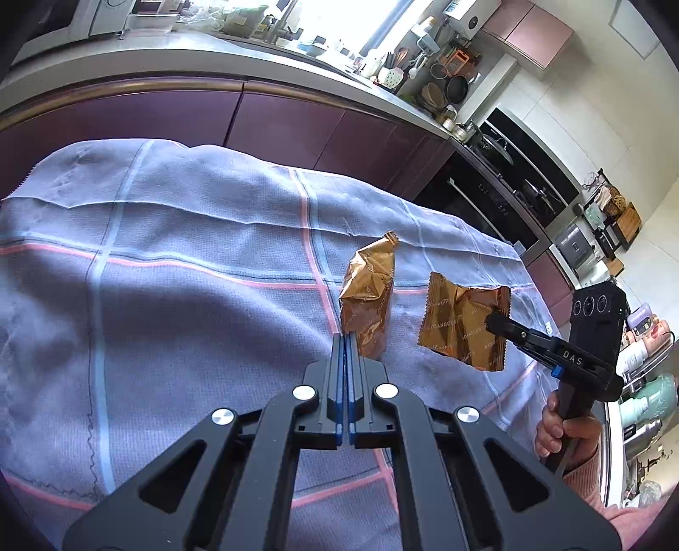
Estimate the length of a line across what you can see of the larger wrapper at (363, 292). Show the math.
Physical size ~ 2.6 cm
Edge pixels: (342, 290), (390, 296)
Size in pixels = sqrt((390 - 342)**2 + (296 - 290)**2) = 48 px
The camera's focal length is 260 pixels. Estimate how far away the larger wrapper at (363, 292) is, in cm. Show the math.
Depth = focal length * physical size / size in pixels = 260 * 2.6 / 48 = 14.1 cm
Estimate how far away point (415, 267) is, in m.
0.30
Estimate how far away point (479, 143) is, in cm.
141.2
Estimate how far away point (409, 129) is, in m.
0.99
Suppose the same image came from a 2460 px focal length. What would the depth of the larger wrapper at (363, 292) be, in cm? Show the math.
Depth = focal length * physical size / size in pixels = 2460 * 2.6 / 48 = 133.2 cm
